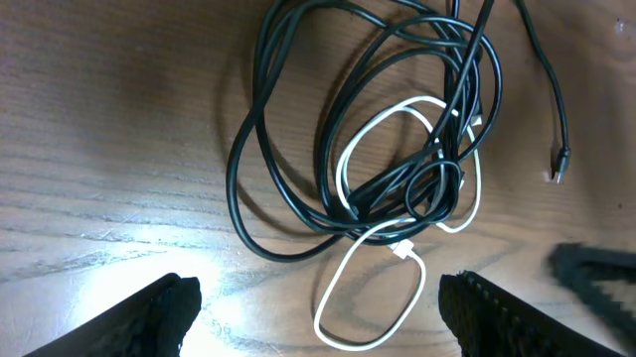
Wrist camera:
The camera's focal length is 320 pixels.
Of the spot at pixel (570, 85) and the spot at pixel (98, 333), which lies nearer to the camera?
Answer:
the spot at pixel (98, 333)
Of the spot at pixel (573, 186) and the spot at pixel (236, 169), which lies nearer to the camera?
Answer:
the spot at pixel (236, 169)
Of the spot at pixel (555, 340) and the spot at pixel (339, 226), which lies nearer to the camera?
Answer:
the spot at pixel (555, 340)
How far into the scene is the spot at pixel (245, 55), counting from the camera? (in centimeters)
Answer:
16.9 centimeters
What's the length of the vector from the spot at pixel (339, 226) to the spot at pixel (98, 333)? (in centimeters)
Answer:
15.0 centimeters
